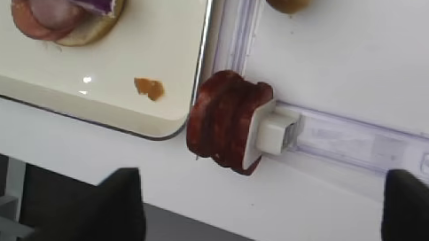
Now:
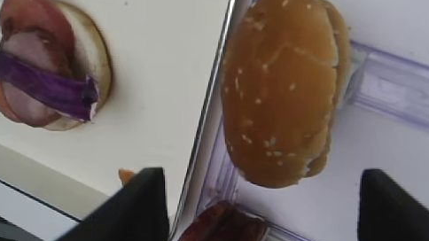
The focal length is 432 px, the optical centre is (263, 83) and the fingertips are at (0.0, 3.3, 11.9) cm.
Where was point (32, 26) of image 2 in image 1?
out of view
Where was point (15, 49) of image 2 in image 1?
out of view
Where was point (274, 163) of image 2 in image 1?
out of view
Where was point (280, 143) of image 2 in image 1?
out of view
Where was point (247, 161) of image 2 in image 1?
out of view
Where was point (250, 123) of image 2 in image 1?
out of view
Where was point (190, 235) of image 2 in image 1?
[208, 87]
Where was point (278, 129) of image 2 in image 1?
out of view
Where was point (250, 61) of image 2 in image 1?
out of view
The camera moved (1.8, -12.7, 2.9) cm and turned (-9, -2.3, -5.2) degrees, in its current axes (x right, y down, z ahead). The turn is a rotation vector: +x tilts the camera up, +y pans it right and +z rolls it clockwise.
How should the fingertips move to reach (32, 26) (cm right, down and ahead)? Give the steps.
Same point in image 1: out of view, so can't triangulate
Depth by eye ≈ 27.1 cm
Right of the camera = (x − centre x) × depth / focal length = (32 − 263) × 27.1 / 432 = -14.5 cm
Down from the camera = (y − centre y) × depth / focal length = (26 − 83) × 27.1 / 432 = -3.6 cm
Offset = (right, down, depth) − fingertips = (-14.5, -3.6, 27.1) − (0.0, 3.3, 11.9) = (-14.5, -6.9, 15.2) cm
Between the fingers? no
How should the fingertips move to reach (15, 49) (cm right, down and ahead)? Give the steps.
Same point in image 1: out of view, so can't triangulate
Depth by eye ≈ 27.1 cm
Right of the camera ≈ -15.4 cm
Down from the camera ≈ -2.1 cm
Offset = (right, down, depth) − fingertips = (-15.4, -2.1, 27.1) − (0.0, 3.3, 11.9) = (-15.4, -5.4, 15.2) cm
Between the fingers? no
